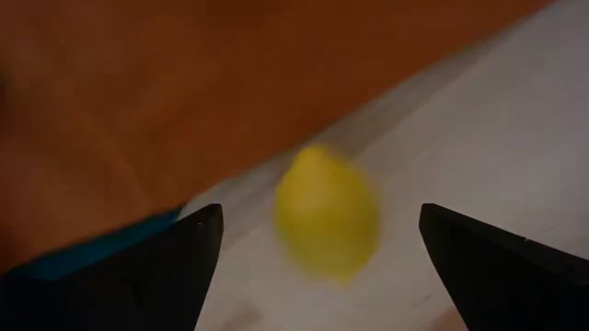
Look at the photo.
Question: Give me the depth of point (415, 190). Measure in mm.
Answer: 140

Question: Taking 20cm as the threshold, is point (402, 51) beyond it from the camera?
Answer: No.

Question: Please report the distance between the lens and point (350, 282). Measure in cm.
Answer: 15.5

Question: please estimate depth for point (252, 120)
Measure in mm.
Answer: 121

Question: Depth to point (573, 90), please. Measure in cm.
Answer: 12.8

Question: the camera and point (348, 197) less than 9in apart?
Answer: Yes.

